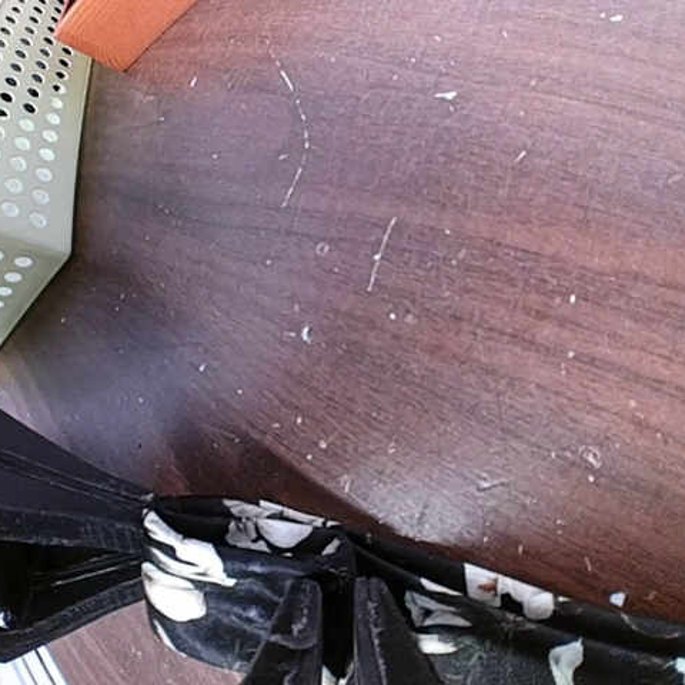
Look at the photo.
Measured at the fingertips, my distance to the white perforated basket @ <27, 82> is 29.1 cm.
Measured at the fingertips, my distance to the patterned cloth @ <236, 570> is 2.2 cm.
